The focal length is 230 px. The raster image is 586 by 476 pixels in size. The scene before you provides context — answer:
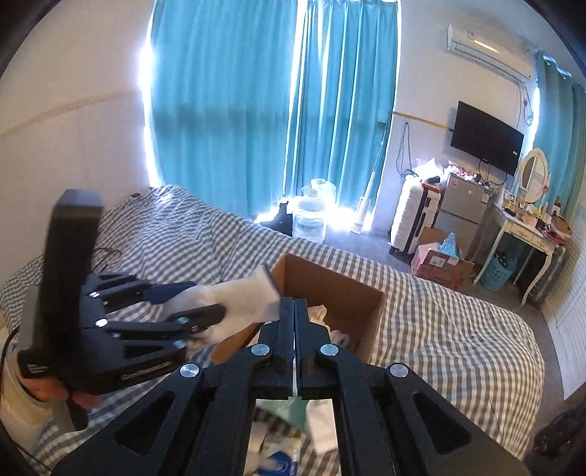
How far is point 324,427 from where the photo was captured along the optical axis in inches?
5.87

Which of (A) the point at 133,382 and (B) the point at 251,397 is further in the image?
(A) the point at 133,382

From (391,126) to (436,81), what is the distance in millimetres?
638

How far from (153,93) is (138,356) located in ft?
3.834

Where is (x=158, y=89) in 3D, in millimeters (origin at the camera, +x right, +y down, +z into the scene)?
(-645, -755, 750)

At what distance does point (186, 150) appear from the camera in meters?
1.086

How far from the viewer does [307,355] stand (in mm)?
78

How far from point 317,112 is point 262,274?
215.5cm

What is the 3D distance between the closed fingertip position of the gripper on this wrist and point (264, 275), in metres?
0.082

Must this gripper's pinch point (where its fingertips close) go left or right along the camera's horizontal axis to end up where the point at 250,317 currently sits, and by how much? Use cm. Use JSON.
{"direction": "left", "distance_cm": 4.0}

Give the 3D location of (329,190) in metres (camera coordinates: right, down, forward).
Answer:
(0.337, -0.504, 2.011)

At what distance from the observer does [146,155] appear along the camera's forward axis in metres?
0.791

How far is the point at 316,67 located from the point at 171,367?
2367 mm

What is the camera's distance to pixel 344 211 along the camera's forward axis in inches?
89.24

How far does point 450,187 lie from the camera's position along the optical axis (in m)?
1.337

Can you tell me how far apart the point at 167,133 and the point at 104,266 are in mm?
775

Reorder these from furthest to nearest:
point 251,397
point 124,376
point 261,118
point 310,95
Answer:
point 310,95
point 261,118
point 124,376
point 251,397

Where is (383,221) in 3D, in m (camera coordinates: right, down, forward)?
(0.895, -0.240, 2.093)

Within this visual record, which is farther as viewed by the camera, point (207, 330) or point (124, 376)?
point (207, 330)

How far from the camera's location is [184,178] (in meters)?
1.151

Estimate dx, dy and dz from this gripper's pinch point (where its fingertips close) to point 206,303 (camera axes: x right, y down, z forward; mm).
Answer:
(-74, 12, 48)

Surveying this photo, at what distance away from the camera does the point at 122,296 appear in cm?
14.6

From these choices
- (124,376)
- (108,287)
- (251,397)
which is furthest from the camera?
(108,287)

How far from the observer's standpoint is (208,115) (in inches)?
43.34

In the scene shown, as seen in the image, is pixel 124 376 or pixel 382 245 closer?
pixel 124 376

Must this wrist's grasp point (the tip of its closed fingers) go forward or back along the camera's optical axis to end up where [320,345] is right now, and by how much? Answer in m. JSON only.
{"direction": "back", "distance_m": 0.049}

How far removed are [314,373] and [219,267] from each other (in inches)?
19.41
